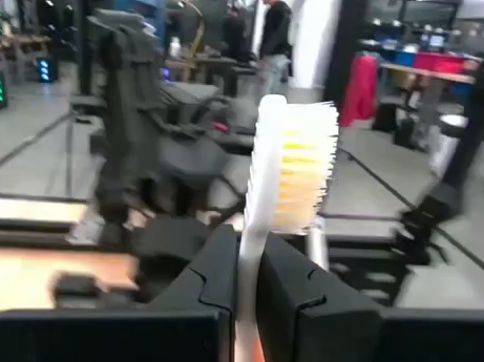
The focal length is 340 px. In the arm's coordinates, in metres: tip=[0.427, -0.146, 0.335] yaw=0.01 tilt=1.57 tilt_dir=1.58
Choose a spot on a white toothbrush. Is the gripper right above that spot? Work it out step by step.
White toothbrush: pixel (288, 164)
Where the gripper would land: below the image
Offset right in the image ≈ 0.007 m
Offset up in the image ≈ -0.019 m (measured in the arm's xy plane; from this camera angle, the point appears above the landing spot)
Image right, in the arm's axes = (cos(yaw), sin(yaw)) = (cos(0.01), sin(0.01)) = (1.000, 0.010)
Image up, in the arm's axes = (-sin(yaw), cos(yaw)) = (-0.010, 1.000)
Move = offset right × image right + offset up × image up = 0.007 × (1.000, 0.010) + (-0.019) × (-0.010, 1.000) = (0.007, -0.019) m
Target = tip + move = (0.427, -0.146) + (0.007, -0.019) = (0.434, -0.165) m
Distance to move = √(0.007² + (-0.019)²) = 0.02025 m
Lined up (within 0.02 m)? 0.02025 ≥ 0.02, so no
